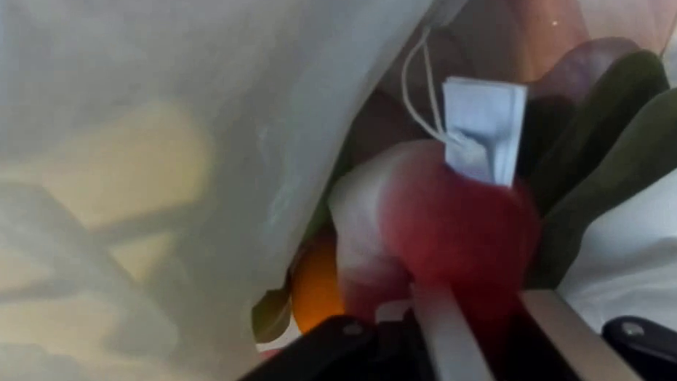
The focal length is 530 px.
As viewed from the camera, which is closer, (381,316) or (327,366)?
(327,366)

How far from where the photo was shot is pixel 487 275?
126mm

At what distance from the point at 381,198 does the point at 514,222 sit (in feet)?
0.11

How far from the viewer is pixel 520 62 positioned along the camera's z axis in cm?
20.3

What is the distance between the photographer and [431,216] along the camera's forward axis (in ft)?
0.43

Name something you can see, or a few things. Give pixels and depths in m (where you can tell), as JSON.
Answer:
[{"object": "red toy", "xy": [447, 216], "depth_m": 0.130}, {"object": "orange ball", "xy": [318, 284]}, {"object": "white bag", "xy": [72, 171]}, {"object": "paper tag", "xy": [481, 124], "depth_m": 0.128}]

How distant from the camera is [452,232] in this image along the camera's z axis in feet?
0.42

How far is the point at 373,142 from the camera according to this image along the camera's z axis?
0.19 metres

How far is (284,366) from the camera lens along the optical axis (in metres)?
0.10

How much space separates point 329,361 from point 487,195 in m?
0.06

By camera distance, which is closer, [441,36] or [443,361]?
[443,361]

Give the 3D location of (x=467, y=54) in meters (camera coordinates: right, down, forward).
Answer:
(0.049, -0.051, 0.202)

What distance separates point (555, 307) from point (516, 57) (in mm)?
112

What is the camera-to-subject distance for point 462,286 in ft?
0.42

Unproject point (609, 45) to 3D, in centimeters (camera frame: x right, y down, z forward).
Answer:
(9.8, -5.2, 19.2)

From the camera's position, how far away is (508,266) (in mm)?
128
